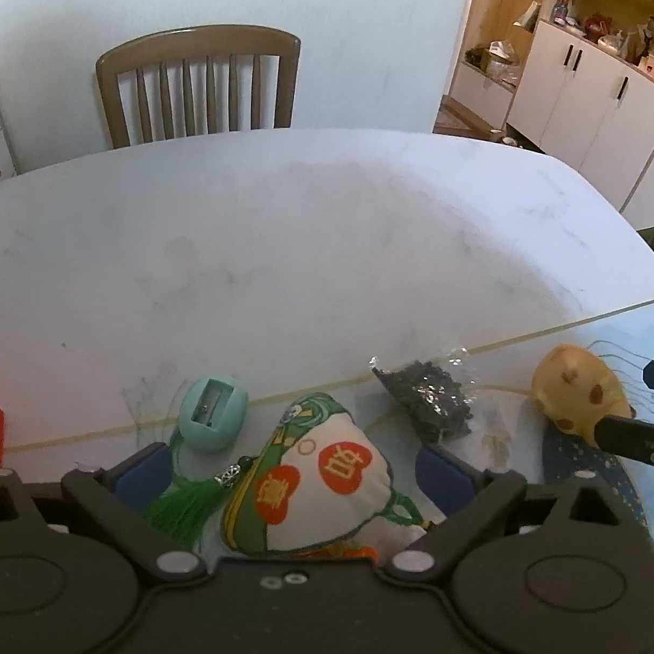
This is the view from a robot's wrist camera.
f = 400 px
In reality, the teal pencil sharpener is 1.2 inches wide.
Straight-line distance, the teal pencil sharpener @ (211, 418) to the green tassel @ (181, 512): 1.8 inches.
The scene depth at the teal pencil sharpener is 7.1 inches.
